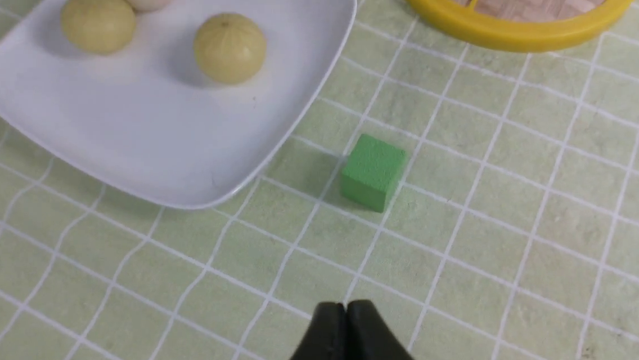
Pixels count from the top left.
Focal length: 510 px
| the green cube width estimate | 4 cm. |
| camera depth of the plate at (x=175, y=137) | 39 cm. |
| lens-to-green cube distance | 34 cm. |
